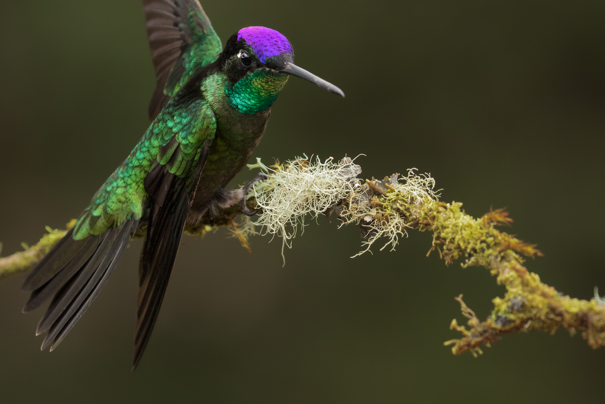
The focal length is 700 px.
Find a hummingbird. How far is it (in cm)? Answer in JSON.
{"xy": [169, 152], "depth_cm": 18.3}
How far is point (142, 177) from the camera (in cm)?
18.9
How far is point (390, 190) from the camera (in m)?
0.155
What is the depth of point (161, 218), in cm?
17.9
